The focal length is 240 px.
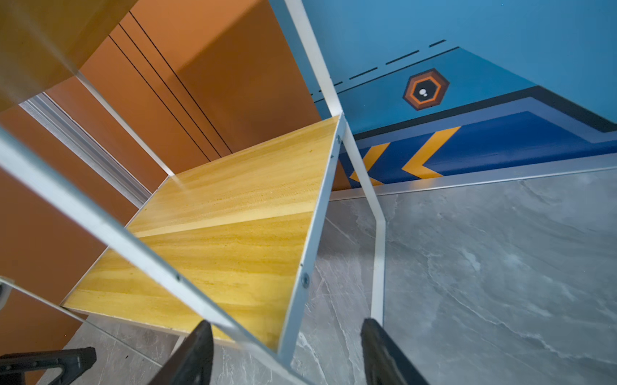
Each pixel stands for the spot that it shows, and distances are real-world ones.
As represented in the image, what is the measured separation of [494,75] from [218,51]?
1.111ft

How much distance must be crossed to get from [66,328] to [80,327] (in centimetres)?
5.5

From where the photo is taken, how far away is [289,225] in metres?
0.160

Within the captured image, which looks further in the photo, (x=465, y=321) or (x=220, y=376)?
(x=220, y=376)

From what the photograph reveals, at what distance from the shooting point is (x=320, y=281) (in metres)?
0.316

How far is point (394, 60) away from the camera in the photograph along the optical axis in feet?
0.954

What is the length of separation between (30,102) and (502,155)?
90.4 centimetres

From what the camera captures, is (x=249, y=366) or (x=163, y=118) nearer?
(x=249, y=366)

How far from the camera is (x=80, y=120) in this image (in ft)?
1.785

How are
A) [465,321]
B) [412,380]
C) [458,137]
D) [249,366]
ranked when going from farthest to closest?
[458,137] > [249,366] > [465,321] > [412,380]

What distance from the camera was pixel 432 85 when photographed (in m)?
0.297

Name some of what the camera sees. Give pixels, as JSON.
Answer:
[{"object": "white frame bar", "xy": [99, 223]}]

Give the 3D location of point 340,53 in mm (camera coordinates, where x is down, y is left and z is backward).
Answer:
(-158, -36, -300)

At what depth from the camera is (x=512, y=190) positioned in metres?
0.293

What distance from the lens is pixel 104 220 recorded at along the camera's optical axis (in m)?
0.062

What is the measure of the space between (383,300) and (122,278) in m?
0.261

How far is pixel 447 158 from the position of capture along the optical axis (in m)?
0.354

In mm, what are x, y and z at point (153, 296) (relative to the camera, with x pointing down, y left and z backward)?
(74, 118, -174)
